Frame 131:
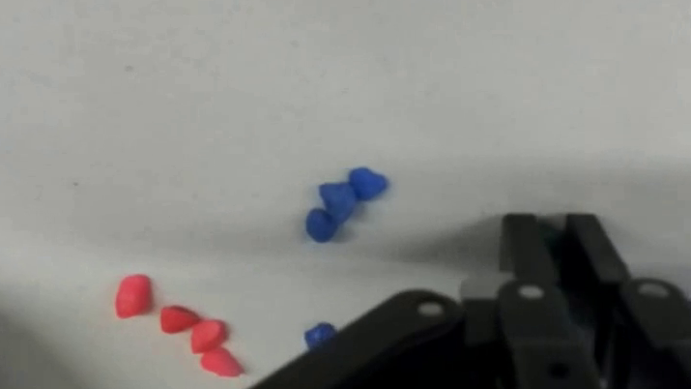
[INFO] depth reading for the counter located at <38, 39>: 15.7 centimeters
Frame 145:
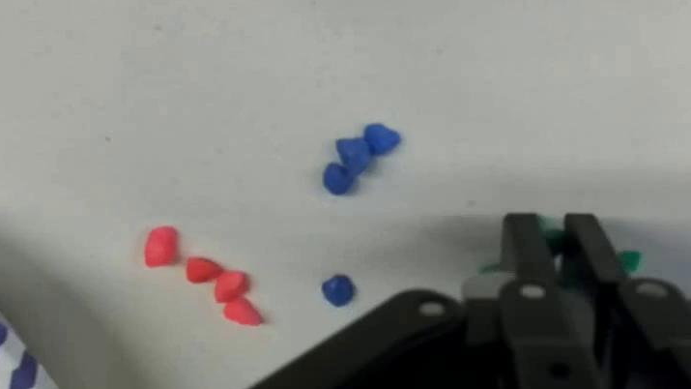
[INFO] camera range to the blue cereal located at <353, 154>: 17.2 centimeters
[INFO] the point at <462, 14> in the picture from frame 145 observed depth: 15.7 centimeters
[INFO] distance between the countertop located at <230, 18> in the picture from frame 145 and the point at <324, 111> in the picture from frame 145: 3.0 centimeters
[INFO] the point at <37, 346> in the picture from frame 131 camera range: 19.4 centimeters
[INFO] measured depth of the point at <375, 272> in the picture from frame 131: 17.5 centimeters
